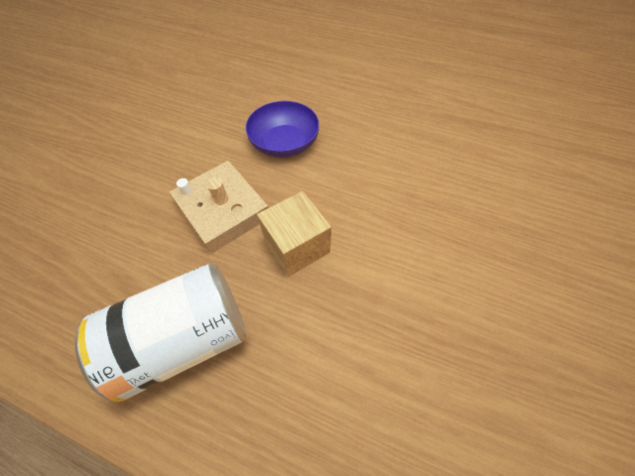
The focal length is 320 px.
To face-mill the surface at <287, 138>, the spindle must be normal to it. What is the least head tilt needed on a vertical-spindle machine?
0°
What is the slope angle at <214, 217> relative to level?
0°
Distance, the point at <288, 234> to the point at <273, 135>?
8 inches
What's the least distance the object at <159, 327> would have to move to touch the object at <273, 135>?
7 inches
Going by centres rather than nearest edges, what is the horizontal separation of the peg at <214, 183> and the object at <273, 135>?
5 inches
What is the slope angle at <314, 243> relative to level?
89°
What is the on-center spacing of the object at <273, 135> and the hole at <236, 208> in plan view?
5 inches
